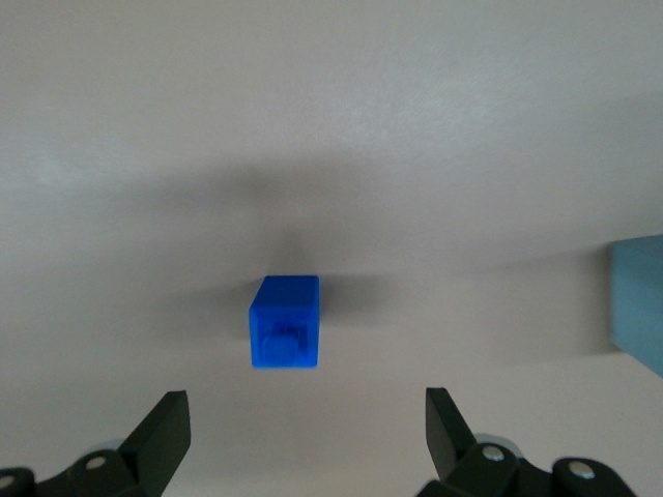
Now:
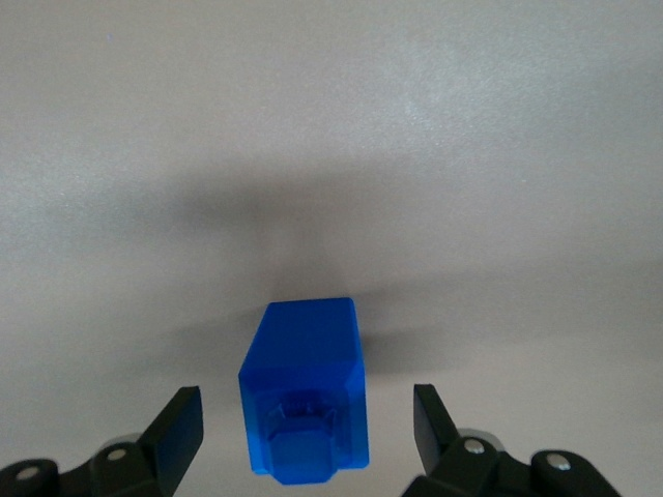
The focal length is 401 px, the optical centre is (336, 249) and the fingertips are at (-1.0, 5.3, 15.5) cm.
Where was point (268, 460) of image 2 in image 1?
[262, 352]
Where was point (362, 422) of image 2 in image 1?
[314, 341]
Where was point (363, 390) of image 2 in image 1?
[316, 323]
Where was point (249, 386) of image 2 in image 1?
[254, 314]
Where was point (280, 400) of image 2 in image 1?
[271, 324]
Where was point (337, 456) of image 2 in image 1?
[299, 355]
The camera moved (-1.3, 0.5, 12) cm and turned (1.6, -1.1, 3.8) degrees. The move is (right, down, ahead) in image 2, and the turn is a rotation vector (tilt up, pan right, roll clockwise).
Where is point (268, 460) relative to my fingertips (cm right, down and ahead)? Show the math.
Match in image 1: (262, 352)
Lens distortion: small
With the camera's turn undone = (262, 352) rotated by (-1.6, 1.1, -3.8) degrees = (277, 368)
Disparity in y = 368 − 460 = -92 px
Pixels from centre = 368 − 249 = 119 px
Depth = (focal length × move down − pixels from centre × move ahead) / disparity = (401 × 0.5 − 119 × 12) / (-92) = (200.5 − 1428) / (-92) = -1227.5 / (-92) = 13.3 cm
Right of the camera = (x − centre x) × depth / focal length = (268 − 336) × 13.3 / 401 = -2.3 cm
Down from the camera = (y − centre y) × depth / focal length = (460 − 249) × 13.3 / 401 = 7.0 cm
From the fingertips = (right, down, depth) − fingertips = (-2.3, 7.0, 13.3) − (-1.0, 5.3, 15.5) = (-1.3, 1.7, -2.2) cm
Between the fingers? maybe
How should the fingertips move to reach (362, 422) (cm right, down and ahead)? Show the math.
Match in image 1: (314, 341)
Lens distortion: small
With the camera's turn undone = (314, 341) rotated by (-1.6, 1.1, -3.8) degrees = (328, 354)
Disparity in y = 354 − 422 = -68 px
Pixels from centre = 354 − 249 = 105 px
Depth = (focal length × move down − pixels from centre × move ahead) / disparity = (401 × 0.5 − 105 × 12) / (-68) = (200.5 − 1260) / (-68) = -1059.5 / (-68) = 15.6 cm
Right of the camera = (x − centre x) × depth / focal length = (362 − 336) × 15.6 / 401 = 1.0 cm
Down from the camera = (y − centre y) × depth / focal length = (422 − 249) × 15.6 / 401 = 6.7 cm
From the fingertips = (right, down, depth) − fingertips = (1.0, 6.7, 15.6) − (-1.0, 5.3, 15.5) = (2.0, 1.4, 0.1) cm
Between the fingers? maybe
